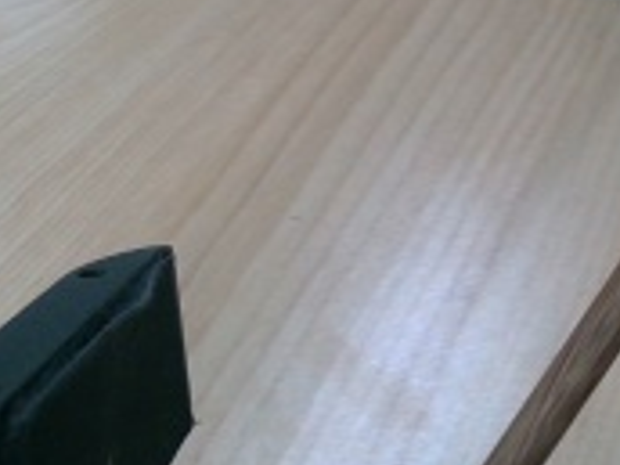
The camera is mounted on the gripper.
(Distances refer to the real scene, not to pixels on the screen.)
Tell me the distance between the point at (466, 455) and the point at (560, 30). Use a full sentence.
The actual distance between the point at (466, 455) and the point at (560, 30) is close to 13 centimetres.
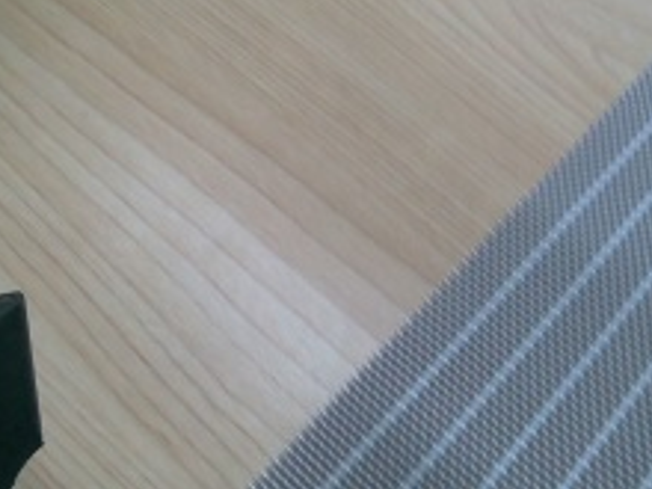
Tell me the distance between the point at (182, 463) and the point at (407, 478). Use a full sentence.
The actual distance between the point at (182, 463) and the point at (407, 478) is close to 5 centimetres.
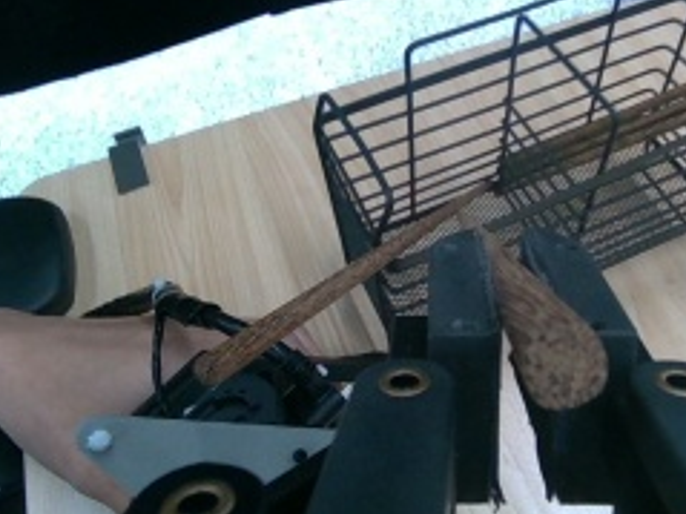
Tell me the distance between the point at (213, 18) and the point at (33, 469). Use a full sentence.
The actual distance between the point at (213, 18) and the point at (33, 469) is close to 105 centimetres.
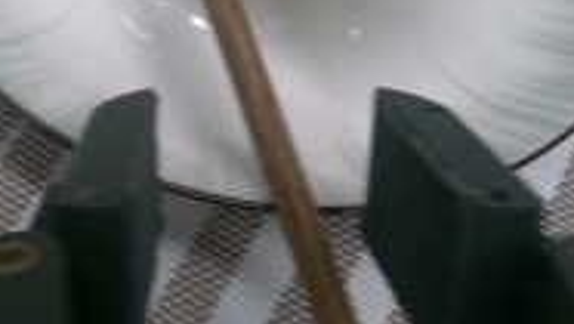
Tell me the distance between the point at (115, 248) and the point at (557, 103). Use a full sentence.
The actual distance between the point at (115, 248) and the point at (557, 103) is close to 10 centimetres.
